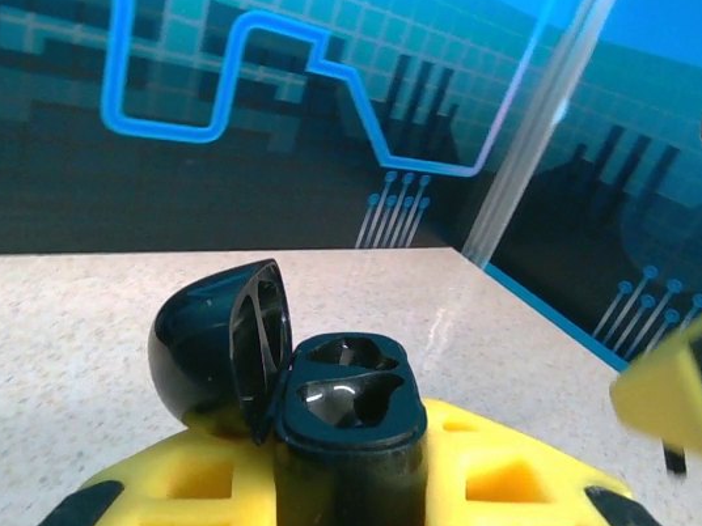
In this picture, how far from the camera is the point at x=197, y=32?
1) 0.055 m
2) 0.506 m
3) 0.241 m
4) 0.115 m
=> 2)
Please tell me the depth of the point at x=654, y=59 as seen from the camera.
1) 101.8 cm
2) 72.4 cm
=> 2)
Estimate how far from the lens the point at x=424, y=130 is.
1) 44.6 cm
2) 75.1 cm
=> 2)
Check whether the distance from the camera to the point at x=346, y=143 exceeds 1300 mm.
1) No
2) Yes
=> 1)
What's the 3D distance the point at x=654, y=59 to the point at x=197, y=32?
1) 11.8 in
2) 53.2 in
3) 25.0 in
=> 3)
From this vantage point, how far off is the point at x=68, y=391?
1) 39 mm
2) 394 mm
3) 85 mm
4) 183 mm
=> 2)
